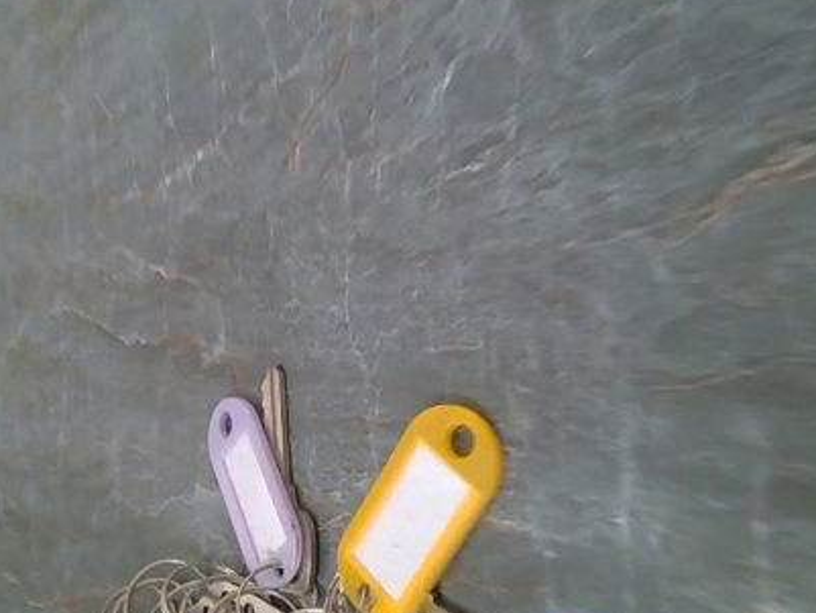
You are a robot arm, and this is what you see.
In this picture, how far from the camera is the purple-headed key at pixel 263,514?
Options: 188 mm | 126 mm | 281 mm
188 mm
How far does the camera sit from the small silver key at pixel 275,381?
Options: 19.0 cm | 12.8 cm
19.0 cm
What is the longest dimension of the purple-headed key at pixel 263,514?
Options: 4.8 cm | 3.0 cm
4.8 cm
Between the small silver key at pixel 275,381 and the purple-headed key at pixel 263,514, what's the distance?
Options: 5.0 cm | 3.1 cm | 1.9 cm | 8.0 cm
3.1 cm
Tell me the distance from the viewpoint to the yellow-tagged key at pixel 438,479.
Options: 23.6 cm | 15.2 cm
15.2 cm
